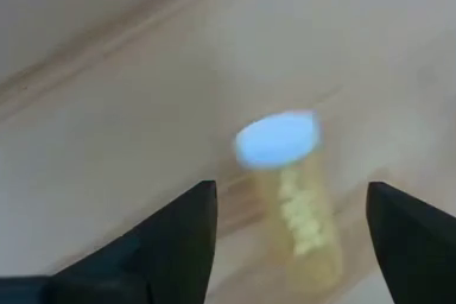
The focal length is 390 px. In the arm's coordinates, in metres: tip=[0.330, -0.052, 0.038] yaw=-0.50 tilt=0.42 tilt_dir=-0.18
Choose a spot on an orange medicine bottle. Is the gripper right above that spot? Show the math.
Orange medicine bottle: pixel (277, 143)
Going straight down, the gripper lands at: (255, 168)
Gap right in the image ≈ 0.008 m
Gap up in the image ≈ 0.009 m
Image right, in the arm's axes = (cos(yaw), sin(yaw)) = (cos(-0.50), sin(-0.50)) = (0.878, -0.479)
Image up, in the arm's axes = (-sin(yaw), cos(yaw)) = (0.479, 0.878)
Move = gap right · image right + gap up · image up = 0.008 · (0.878, -0.479) + 0.009 · (0.479, 0.878) = (0.011, 0.004) m
Goal = tip + move = (0.330, -0.052) + (0.011, 0.004) = (0.341, -0.048) m
Length of the move = √(0.011² + 0.004²) = 0.012 m
Lined up (within 0.02 m)? 0.012 < 0.02, so yes
